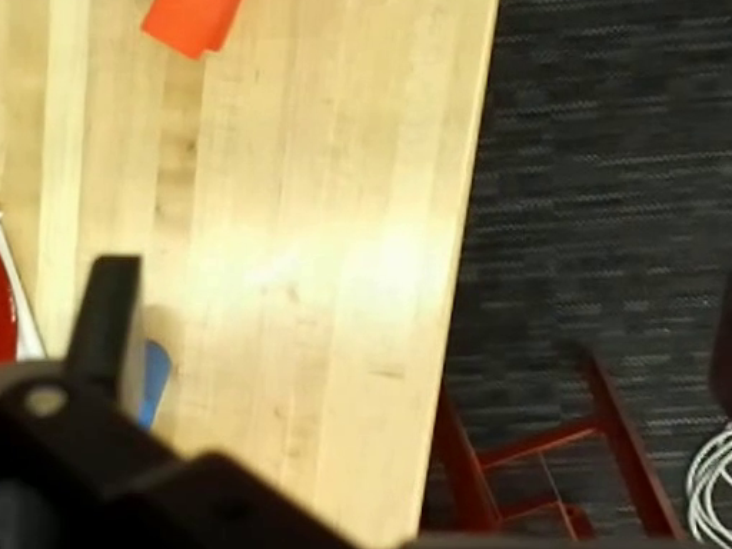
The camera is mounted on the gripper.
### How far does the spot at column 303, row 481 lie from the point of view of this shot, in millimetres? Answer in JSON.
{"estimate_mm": 776}

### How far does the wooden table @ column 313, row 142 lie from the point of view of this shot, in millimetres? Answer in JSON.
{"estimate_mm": 694}

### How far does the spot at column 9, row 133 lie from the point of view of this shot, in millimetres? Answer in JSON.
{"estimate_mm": 685}

